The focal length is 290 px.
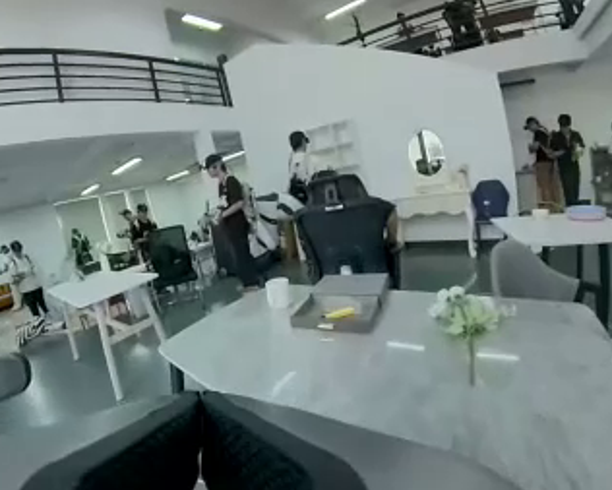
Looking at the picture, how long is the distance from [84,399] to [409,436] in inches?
88.71

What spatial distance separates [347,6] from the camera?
708.9cm

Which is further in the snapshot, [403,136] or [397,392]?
[403,136]

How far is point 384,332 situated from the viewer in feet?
2.69

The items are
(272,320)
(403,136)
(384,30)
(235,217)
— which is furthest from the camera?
(384,30)

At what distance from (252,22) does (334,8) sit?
2873 millimetres

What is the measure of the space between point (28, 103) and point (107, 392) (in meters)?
3.25

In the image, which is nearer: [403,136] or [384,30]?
[403,136]

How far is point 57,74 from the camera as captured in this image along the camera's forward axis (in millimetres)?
2436

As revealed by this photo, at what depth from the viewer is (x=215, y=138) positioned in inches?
199.50

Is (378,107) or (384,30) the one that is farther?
(384,30)

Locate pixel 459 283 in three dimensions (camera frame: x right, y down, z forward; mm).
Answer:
(1539, 368, 2961)

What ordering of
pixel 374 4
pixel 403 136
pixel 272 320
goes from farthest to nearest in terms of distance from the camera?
pixel 374 4 → pixel 403 136 → pixel 272 320

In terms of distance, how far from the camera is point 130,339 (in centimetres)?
243.6

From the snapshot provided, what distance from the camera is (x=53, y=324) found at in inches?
99.85

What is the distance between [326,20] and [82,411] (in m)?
9.94

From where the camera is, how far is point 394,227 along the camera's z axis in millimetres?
2015

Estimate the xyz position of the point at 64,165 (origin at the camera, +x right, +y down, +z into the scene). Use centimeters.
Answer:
(-378.7, -136.6, 354.4)

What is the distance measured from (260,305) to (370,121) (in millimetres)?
3690

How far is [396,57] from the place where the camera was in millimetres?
3738

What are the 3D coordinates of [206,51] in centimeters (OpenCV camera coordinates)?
(-209.0, -473.6, 603.7)

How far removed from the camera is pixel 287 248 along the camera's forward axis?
183.74 inches

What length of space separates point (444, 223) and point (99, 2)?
5908 mm
